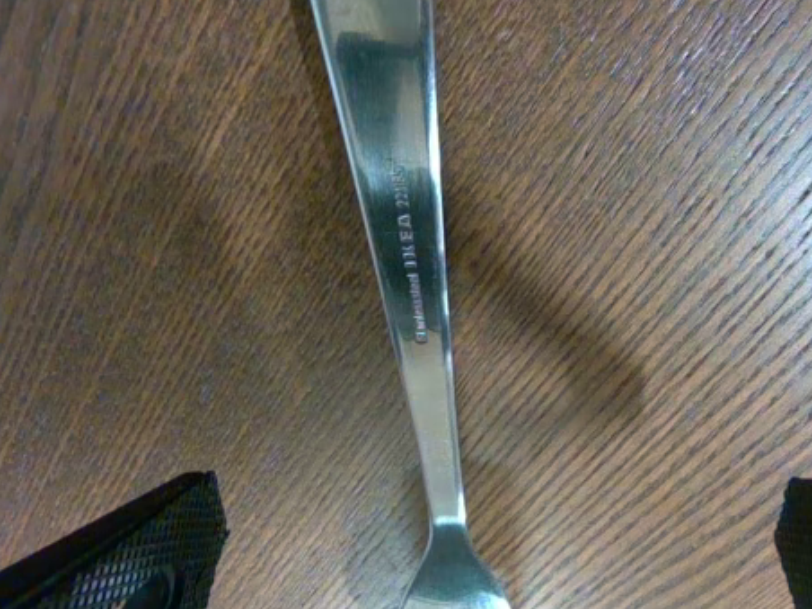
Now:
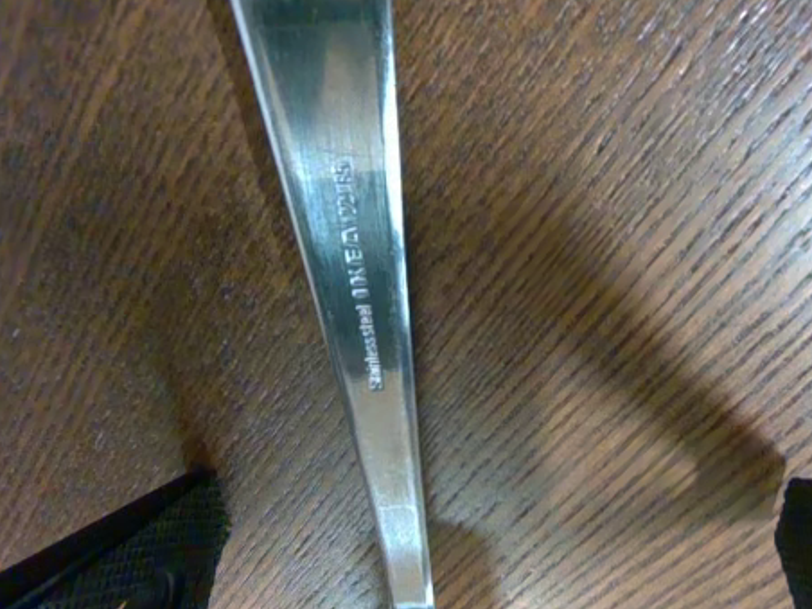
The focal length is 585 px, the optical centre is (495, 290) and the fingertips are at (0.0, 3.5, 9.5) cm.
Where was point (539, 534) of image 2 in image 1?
[551, 470]
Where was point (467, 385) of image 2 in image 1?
[490, 342]
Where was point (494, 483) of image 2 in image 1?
[512, 426]
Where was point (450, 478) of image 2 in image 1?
[477, 422]
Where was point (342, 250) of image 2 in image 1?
[397, 232]
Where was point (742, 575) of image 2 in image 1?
[722, 509]
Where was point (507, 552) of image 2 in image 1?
[525, 487]
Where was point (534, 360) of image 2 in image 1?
[542, 320]
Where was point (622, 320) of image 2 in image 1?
[610, 285]
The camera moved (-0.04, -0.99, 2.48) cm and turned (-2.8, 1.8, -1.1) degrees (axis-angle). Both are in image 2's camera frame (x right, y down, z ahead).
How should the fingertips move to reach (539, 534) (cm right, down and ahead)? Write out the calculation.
Same point in image 1: (551, 470)
Lens distortion: small
Corrected for the turn = (551, 470) rotated by (2.8, -1.8, 1.1) degrees = (529, 440)
Shift in y = 440 − 534 = -94 px
Pixels from centre = 440 − 290 = 150 px
Depth = (focal length × move down − pixels from centre × move ahead) ÷ shift = (585 × (-0.99) − 150 × 2.48) ÷ (-94) = (-579.15 − 372) ÷ (-94) = -951.15 ÷ (-94) = 10.1 cm
Right of the camera = (x − centre x) × depth ÷ focal length = (539 − 495) × 10.1 ÷ 585 = 0.8 cm
Down from the camera = (y − centre y) × depth ÷ focal length = (534 − 290) × 10.1 ÷ 585 = 4.2 cm
Offset = (right, down, depth) − fingertips = (0.8, 4.2, 10.1) − (0.0, 3.5, 9.5) = (0.8, 0.7, 0.6) cm
Between the fingers? yes
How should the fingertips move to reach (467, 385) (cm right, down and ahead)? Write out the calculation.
Same point in image 1: (490, 342)
Lens distortion: small
Corrected for the turn = (490, 342) rotated by (2.8, -1.8, 1.1) degrees = (471, 313)
Shift in y = 313 − 385 = -72 px
Pixels from centre = 313 − 290 = 23 px
Depth = (focal length × move down − pixels from centre × move ahead) ÷ shift = (585 × (-0.99) − 23 × 2.48) ÷ (-72) = (-579.15 − 57.04) ÷ (-72) = -636.19 ÷ (-72) = 8.8 cm
Right of the camera = (x − centre x) × depth ÷ focal length = (467 − 495) × 8.8 ÷ 585 = -0.4 cm
Down from the camera = (y − centre y) × depth ÷ focal length = (385 − 290) × 8.8 ÷ 585 = 1.4 cm
Offset = (right, down, depth) − fingertips = (-0.4, 1.4, 8.8) − (0.0, 3.5, 9.5) = (-0.4, -2.1, -0.7) cm
Between the fingers? no
